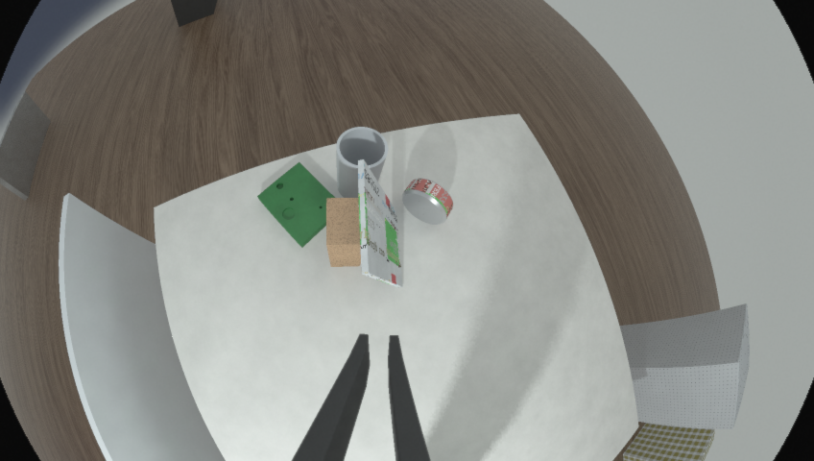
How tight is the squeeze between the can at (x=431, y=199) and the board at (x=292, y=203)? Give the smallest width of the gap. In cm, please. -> 10 cm
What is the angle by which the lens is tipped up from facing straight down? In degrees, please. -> 23 deg
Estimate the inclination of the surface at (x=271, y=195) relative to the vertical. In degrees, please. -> 90 deg
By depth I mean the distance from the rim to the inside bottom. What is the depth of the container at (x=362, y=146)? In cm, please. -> 11 cm
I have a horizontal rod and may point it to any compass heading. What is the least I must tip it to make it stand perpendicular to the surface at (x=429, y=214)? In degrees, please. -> 0 deg
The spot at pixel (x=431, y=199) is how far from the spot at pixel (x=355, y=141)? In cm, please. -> 15 cm
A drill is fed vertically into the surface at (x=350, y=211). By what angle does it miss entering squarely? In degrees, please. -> 0 deg
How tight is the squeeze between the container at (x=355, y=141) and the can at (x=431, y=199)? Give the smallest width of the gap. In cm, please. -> 5 cm
